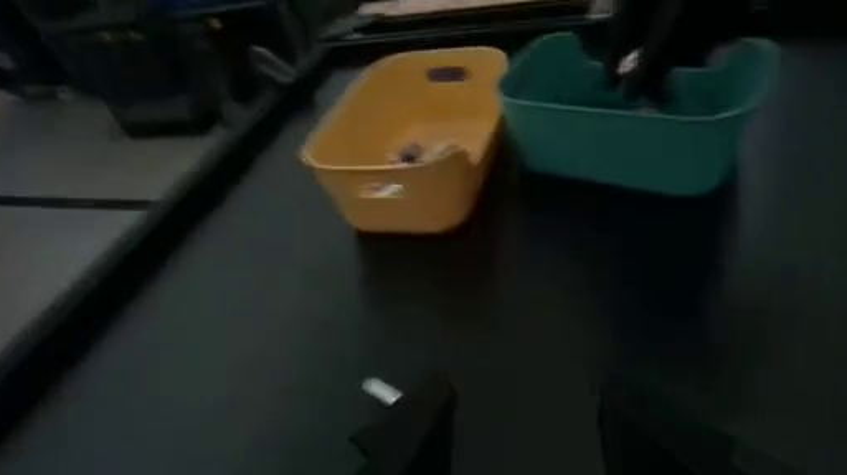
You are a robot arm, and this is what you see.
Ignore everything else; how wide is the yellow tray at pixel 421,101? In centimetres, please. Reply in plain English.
Approximately 11.8cm.

